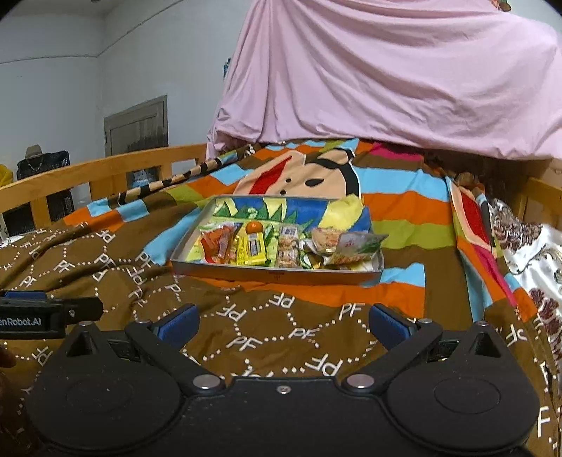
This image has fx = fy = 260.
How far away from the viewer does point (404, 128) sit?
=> 0.635 m
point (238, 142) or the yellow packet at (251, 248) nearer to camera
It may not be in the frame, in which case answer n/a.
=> The yellow packet at (251, 248)
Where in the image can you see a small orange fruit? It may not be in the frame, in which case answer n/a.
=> (254, 227)
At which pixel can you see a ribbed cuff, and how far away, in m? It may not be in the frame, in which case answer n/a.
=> n/a
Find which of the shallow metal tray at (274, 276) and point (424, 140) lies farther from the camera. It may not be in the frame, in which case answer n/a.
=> Point (424, 140)
